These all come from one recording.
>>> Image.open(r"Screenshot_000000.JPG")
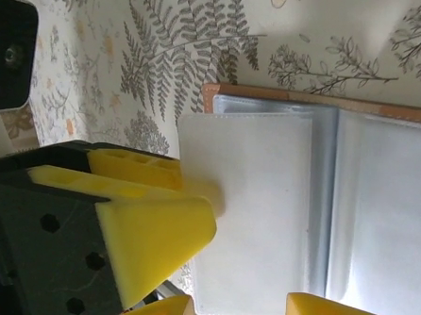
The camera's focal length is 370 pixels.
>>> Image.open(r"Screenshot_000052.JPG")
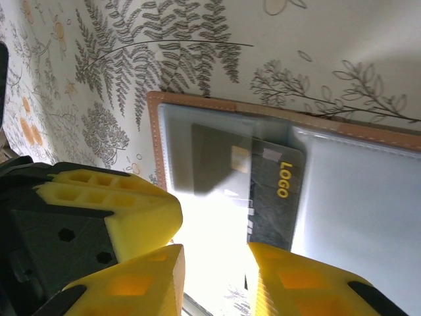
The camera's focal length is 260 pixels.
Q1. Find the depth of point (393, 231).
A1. 8.3 cm

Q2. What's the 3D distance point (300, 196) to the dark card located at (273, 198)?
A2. 1.2 cm

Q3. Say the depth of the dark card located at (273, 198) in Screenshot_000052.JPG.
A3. 10.7 cm

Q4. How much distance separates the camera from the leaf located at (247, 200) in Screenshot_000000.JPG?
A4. 15.4 cm

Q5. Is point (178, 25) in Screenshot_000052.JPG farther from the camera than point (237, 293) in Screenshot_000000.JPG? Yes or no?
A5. no

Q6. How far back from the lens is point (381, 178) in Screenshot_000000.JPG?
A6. 12.3 cm

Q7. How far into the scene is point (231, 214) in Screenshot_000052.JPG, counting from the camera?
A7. 13.0 cm

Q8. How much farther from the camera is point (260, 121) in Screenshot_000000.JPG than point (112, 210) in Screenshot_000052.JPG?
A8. 3.6 cm

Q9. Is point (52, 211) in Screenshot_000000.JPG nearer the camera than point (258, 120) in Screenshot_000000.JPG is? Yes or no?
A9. yes

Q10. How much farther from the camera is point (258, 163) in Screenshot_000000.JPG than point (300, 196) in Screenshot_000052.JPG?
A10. 4.8 cm

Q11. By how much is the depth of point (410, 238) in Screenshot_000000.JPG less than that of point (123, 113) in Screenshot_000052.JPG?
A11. 5.8 cm

